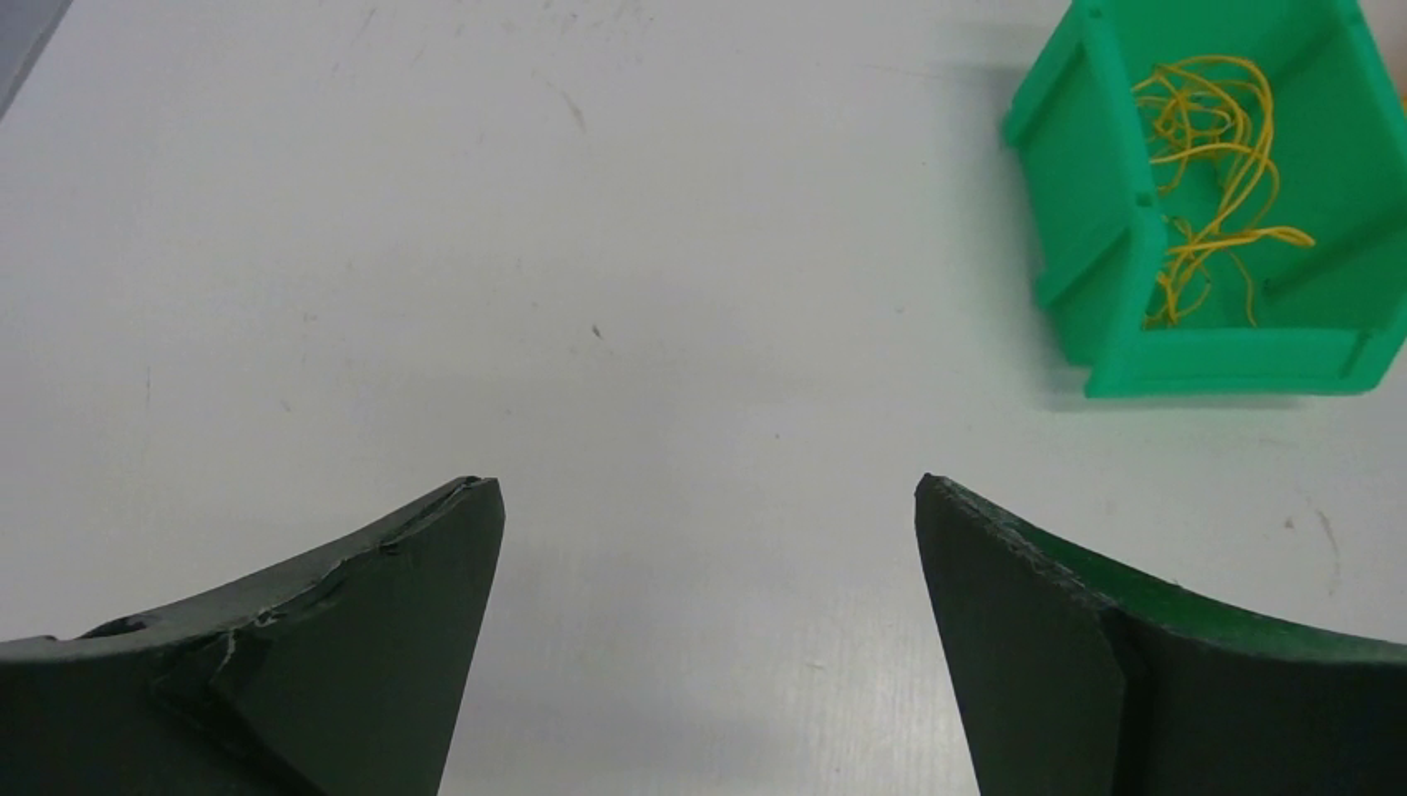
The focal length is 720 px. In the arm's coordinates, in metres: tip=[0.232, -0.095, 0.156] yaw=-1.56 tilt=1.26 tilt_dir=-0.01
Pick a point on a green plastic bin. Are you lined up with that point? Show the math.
Green plastic bin: at (1321, 347)
Going straight down, the gripper lands at: (683, 590)
Gap right in the image ≈ 0.250 m
Gap up in the image ≈ 0.088 m
Image right, in the arm's axes = (cos(yaw), sin(yaw)) = (cos(-1.56), sin(-1.56)) = (0.011, -1.000)
Image up, in the arm's axes = (-sin(yaw), cos(yaw)) = (1.000, 0.011)
Move = gap right * image right + gap up * image up = 0.250 * (0.011, -1.000) + 0.088 * (1.000, 0.011) = (0.091, -0.249) m
Target = tip + move = (0.232, -0.095) + (0.091, -0.249) = (0.323, -0.344) m
Distance to move = sqrt(0.091^2 + (-0.249)^2) = 0.265 m
Lined up (within 0.02 m)? 0.265 >= 0.02, so no
